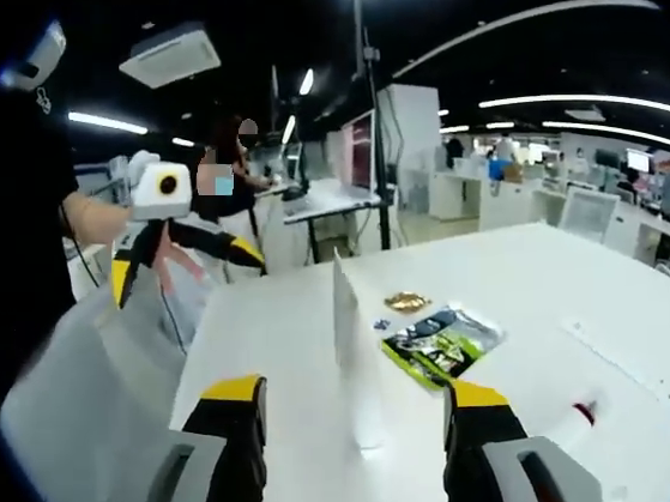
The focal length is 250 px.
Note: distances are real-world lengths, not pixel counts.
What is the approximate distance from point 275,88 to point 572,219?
197.0 centimetres

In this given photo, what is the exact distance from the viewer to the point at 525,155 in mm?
3921

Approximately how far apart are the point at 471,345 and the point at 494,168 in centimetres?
294.9

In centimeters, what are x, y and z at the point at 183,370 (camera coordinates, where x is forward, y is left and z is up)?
(30.5, 23.6, -17.7)

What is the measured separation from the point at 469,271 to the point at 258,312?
44.6 cm

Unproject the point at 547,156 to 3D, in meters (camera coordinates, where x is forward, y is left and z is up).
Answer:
(3.694, -4.424, 2.136)

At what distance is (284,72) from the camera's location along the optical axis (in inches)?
129.48

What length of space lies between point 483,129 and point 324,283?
5.842 metres

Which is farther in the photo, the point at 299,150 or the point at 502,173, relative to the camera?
the point at 502,173

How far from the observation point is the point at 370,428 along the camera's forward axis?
151 millimetres

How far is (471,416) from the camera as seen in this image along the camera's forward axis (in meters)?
0.066

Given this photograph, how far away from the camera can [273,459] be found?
0.583 feet

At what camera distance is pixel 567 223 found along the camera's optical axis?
1.063 meters

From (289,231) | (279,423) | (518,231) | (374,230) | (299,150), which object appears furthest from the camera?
(374,230)

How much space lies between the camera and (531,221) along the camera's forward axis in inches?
77.27

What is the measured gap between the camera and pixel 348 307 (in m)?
0.115

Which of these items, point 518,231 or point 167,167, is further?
point 518,231

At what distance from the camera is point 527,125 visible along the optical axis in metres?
3.878

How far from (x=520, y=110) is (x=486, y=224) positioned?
380.4 cm

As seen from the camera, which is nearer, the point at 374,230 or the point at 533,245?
the point at 533,245

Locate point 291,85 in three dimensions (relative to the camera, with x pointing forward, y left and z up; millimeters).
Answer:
(3838, 840, 2999)

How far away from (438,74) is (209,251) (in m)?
5.068

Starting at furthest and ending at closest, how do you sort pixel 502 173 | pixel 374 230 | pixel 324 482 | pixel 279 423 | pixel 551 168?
pixel 551 168 → pixel 502 173 → pixel 374 230 → pixel 279 423 → pixel 324 482
